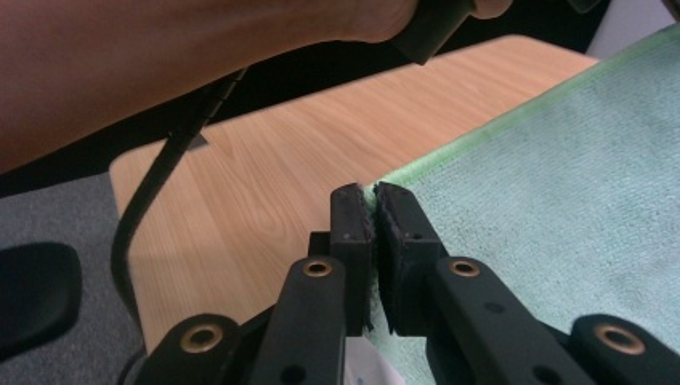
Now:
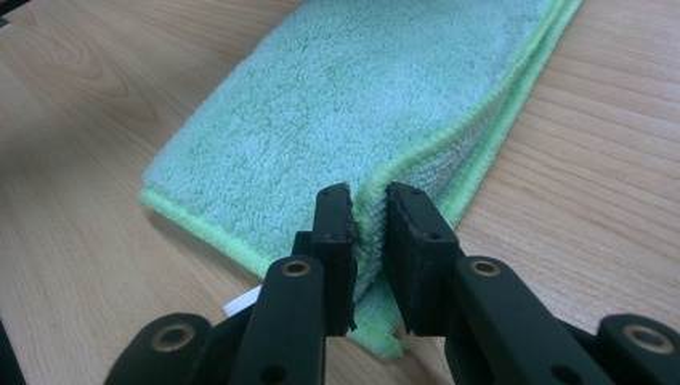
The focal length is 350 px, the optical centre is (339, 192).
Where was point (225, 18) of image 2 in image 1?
hidden
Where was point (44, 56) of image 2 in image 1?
[243, 210]
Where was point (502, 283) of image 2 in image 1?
on the gripper
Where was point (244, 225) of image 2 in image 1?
out of view
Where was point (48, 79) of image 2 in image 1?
[250, 248]
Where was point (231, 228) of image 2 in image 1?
out of view
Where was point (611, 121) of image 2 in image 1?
out of view
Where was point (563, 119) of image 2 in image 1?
out of view
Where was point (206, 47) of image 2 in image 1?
hidden
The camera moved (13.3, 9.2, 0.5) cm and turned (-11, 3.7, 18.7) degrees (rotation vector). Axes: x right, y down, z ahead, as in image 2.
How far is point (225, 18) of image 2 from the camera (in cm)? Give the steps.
Match in image 1: hidden, so can't triangulate
Depth by eye ≈ 24.0 cm
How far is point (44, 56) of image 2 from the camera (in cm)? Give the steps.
Match in image 1: (243, 210)
Lens distortion: small
Corrected for the turn = (243, 210) rotated by (11, -3.7, -18.7) degrees = (219, 178)
Shift in x = 219 − 44 = 175 px
Pixels from centre = 219 − 339 = -120 px
Depth = (focal length × move right − pixels from centre × move ahead) ÷ shift = (350 × 13.3 − (-120) × 0.5) ÷ 175 = (4655 − (-60)) ÷ 175 = 4715 ÷ 175 = 26.9 cm
